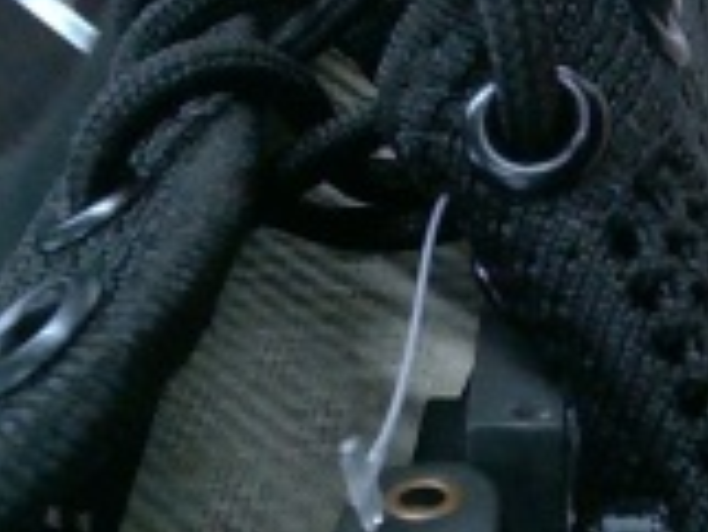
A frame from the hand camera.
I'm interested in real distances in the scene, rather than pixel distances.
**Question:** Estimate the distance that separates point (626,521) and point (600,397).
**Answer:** The distance is about 1.0 cm.

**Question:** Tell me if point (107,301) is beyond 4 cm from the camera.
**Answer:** Yes

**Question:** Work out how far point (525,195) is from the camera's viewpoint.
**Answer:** 7.9 cm, roughly.

